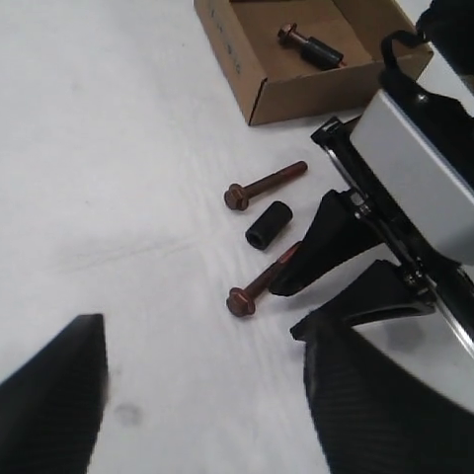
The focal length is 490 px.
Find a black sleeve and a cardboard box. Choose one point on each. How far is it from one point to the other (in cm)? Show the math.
Black sleeve: at (269, 223), depth: about 32.9 cm
Cardboard box: at (264, 83), depth: about 35.5 cm
Difference across the image: about 10.2 cm
Depth difference = 35.5 - 32.9 = 2.6 cm
Distance = sqrt(difference across the image^2 + depth difference^2) = sqrt(10.2^2 + 2.6^2) = 10.5 cm
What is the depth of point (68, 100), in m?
0.383
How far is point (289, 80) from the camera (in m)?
0.359
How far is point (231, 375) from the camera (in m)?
0.289
